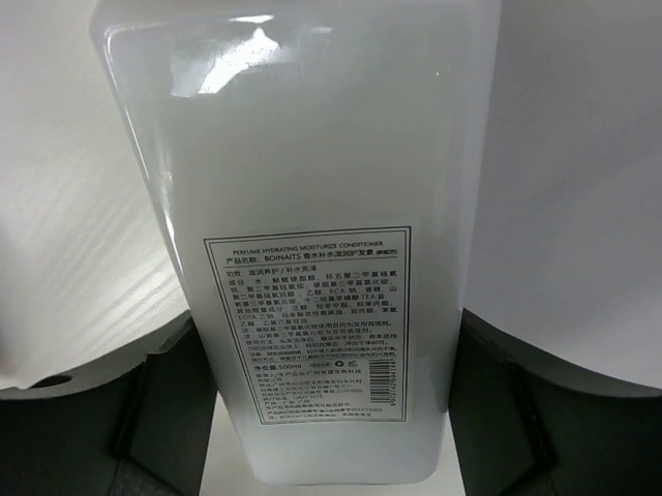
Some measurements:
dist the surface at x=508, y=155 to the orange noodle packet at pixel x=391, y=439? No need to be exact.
Orange noodle packet not visible.
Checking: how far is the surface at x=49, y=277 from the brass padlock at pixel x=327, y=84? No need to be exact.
No brass padlock in this image.
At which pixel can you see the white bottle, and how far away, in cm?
x=311, y=207, 9 cm
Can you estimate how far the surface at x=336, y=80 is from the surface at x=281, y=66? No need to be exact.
1 cm.
